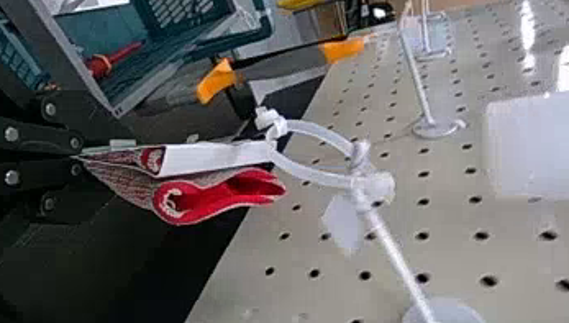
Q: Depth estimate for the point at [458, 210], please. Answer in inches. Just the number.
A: 8.2
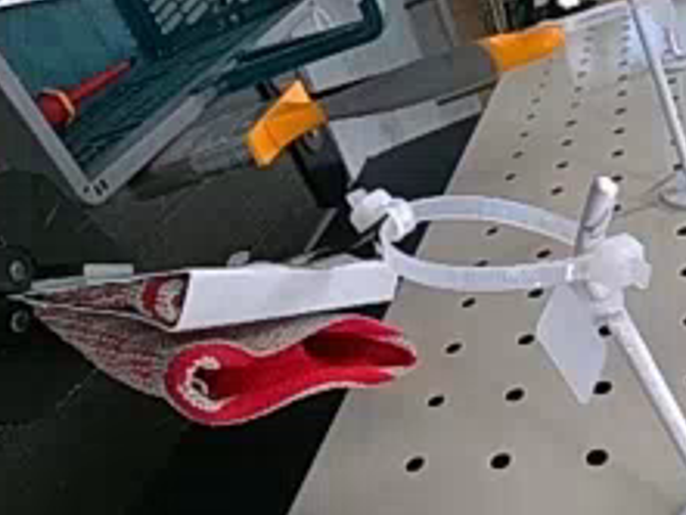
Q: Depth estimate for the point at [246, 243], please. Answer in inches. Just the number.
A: 26.3
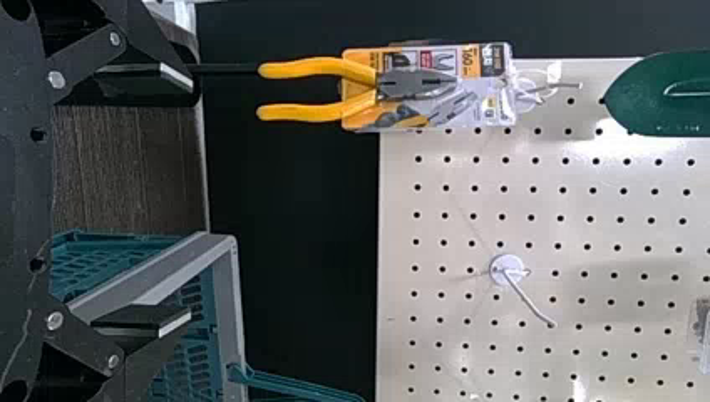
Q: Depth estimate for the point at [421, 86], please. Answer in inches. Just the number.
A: 11.1
